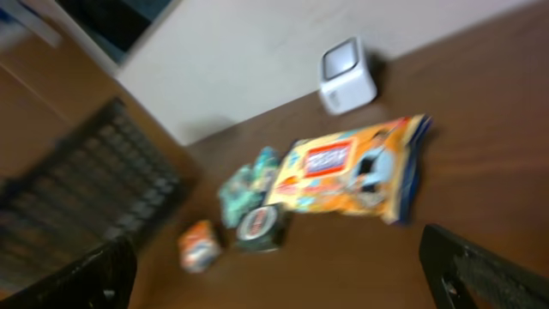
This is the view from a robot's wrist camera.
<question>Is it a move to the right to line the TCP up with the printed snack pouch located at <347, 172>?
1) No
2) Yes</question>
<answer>2</answer>
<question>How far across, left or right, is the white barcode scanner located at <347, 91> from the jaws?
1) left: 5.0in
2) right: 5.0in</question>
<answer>2</answer>
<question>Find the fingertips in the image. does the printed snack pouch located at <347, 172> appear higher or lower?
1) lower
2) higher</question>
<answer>2</answer>
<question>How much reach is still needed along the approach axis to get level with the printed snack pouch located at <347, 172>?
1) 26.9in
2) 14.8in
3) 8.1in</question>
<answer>3</answer>
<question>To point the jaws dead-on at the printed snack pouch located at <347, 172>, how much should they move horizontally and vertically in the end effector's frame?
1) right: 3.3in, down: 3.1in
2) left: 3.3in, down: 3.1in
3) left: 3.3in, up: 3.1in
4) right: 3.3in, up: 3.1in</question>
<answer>1</answer>
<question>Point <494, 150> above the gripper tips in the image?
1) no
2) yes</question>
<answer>2</answer>
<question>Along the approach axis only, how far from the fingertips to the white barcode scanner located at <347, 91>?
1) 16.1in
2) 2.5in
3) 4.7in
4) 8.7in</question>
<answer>1</answer>
